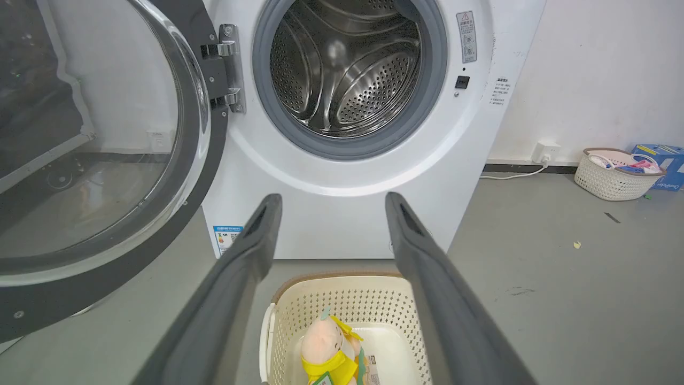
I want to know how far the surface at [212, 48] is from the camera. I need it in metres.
Approximately 0.379 m.
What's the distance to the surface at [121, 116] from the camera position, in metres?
Approximately 0.291 m.
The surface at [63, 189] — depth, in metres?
Approximately 0.261 m.
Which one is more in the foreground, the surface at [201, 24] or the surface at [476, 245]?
The surface at [201, 24].
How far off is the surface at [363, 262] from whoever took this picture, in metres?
Approximately 0.706 m.
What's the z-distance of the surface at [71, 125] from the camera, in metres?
Approximately 0.253 m.
